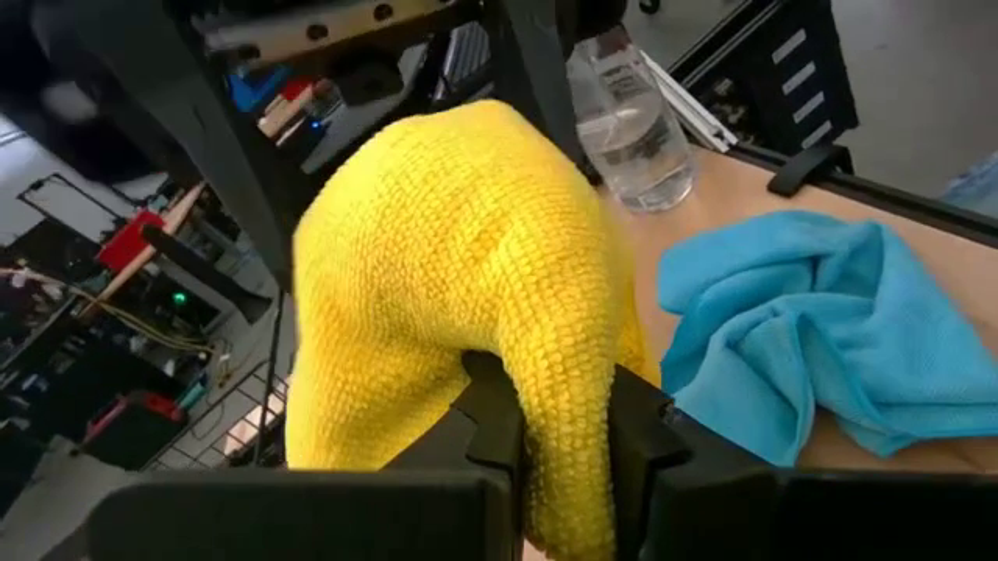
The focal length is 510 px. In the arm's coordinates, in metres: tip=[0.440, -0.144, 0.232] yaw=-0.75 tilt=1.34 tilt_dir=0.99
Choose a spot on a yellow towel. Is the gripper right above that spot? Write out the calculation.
Yellow towel: pixel (565, 409)
Spot straight below the gripper: (550, 373)
Gap right in the picture ≈ 0.012 m
Gap up in the picture ≈ -0.027 m
Picture right, in the arm's axes = (cos(yaw), sin(yaw)) = (cos(-0.75), sin(-0.75)) = (0.732, -0.682)
Picture up, in the arm's axes = (-sin(yaw), cos(yaw)) = (0.682, 0.732)
Move = gap right * picture right + gap up * picture up = 0.012 * (0.732, -0.682) + (-0.027) * (0.682, 0.732) = (-0.010, -0.028) m
Goal = tip + move = (0.440, -0.144) + (-0.010, -0.028) = (0.430, -0.172) m
Length of the move = sqrt((-0.010)^2 + (-0.028)^2) = 0.030 m
Lined up (within 0.02 m)? 0.030 >= 0.02, so no
